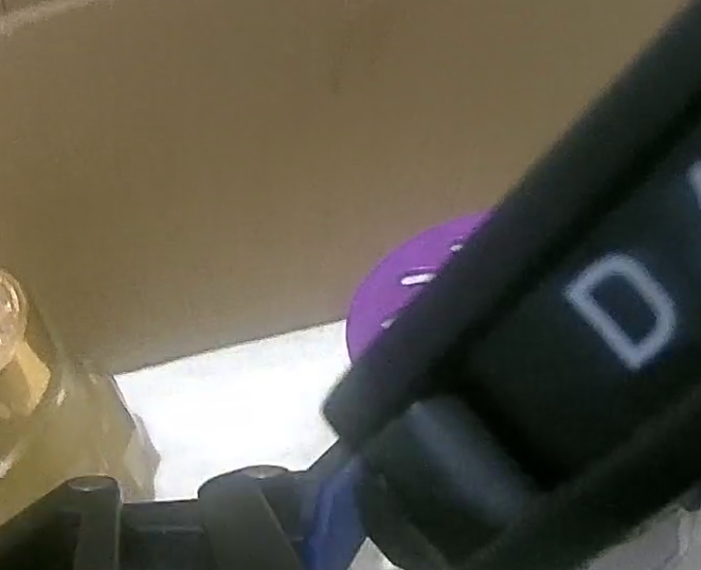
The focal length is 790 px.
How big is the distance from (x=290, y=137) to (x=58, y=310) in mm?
96

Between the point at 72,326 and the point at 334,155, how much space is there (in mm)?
105

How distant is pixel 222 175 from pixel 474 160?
8.0 cm

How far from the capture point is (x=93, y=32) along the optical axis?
0.635 feet

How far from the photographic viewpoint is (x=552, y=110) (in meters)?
0.238

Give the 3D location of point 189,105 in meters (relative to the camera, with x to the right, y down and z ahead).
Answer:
(-0.047, -0.049, 0.213)

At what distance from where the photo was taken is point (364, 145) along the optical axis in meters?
0.234

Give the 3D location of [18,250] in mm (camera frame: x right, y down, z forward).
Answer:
(-105, -9, 229)

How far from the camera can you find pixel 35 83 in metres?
0.198

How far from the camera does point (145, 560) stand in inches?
3.76

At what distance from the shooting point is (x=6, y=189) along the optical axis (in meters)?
0.216

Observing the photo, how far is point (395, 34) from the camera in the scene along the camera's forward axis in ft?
0.695

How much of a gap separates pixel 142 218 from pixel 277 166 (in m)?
0.045

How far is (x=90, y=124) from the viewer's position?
0.210 metres

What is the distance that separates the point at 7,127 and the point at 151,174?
4.6cm

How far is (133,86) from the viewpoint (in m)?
0.206

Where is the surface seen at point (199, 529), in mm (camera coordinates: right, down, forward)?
(-20, 31, 97)
